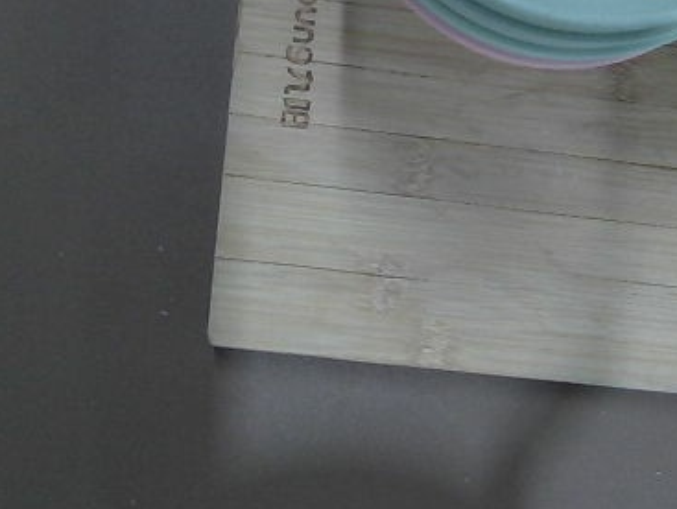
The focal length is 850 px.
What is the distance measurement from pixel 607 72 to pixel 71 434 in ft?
0.820

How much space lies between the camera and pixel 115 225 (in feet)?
1.116

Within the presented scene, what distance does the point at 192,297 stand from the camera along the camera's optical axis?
34.2 cm

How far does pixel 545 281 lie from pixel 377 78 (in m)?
0.098

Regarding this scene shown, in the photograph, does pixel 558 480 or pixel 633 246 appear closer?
pixel 633 246

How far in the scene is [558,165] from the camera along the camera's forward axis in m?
0.311

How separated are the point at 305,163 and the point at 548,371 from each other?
0.121 metres

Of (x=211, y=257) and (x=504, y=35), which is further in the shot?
(x=211, y=257)

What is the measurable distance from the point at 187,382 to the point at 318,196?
93 mm

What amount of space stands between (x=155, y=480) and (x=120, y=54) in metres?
0.167

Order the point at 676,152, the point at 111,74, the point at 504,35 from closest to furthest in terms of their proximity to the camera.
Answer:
1. the point at 504,35
2. the point at 676,152
3. the point at 111,74

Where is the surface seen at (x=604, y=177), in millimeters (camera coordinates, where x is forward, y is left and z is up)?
(310, -99, 29)

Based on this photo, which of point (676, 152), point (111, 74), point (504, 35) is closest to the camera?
point (504, 35)

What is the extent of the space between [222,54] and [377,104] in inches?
2.52

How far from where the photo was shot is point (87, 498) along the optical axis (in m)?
0.354

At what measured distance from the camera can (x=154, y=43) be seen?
13.01 inches

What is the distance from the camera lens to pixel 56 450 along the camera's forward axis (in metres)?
0.353

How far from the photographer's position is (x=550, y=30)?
210 mm

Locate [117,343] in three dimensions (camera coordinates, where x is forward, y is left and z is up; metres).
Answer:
(0.346, 0.085, -0.035)

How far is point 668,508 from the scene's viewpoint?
13.41 inches

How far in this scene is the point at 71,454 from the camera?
0.353 m

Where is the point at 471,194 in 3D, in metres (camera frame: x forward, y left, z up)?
(0.314, -0.049, 0.022)

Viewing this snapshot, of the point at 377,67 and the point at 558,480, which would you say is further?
the point at 558,480
